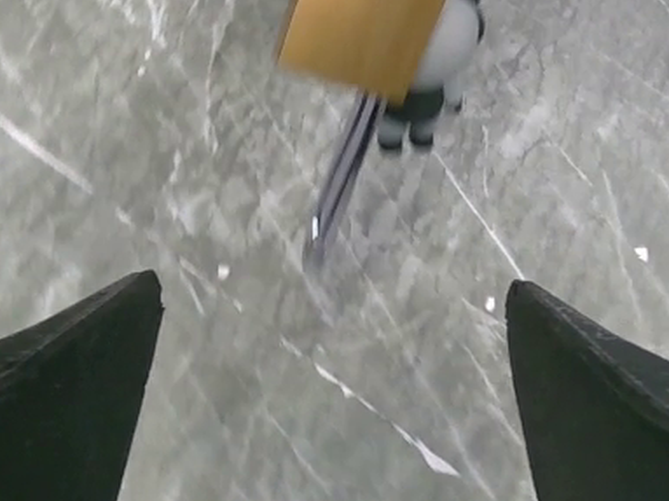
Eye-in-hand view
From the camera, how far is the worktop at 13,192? Maybe 33.4 cm.
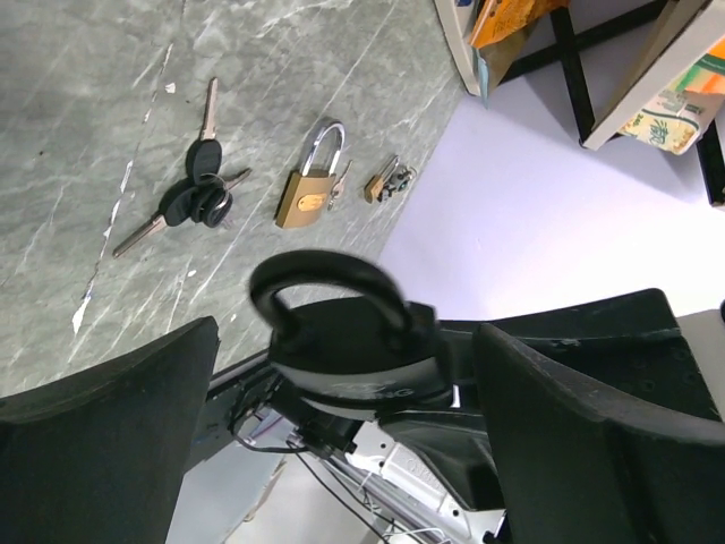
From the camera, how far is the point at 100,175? Maybe 21.7 cm.
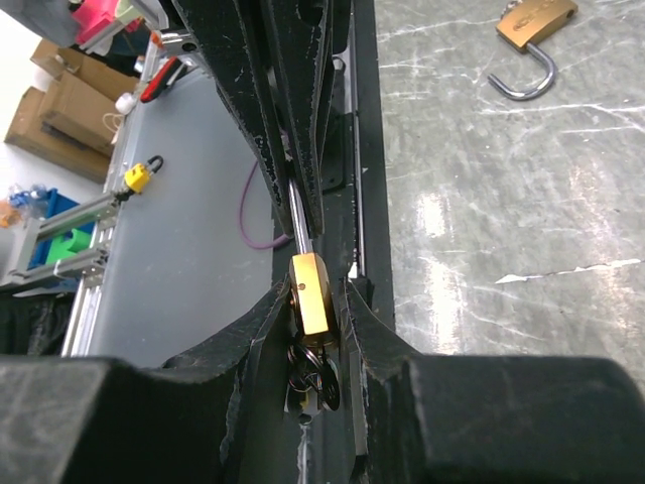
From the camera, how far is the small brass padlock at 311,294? Maybe 11.9 cm.
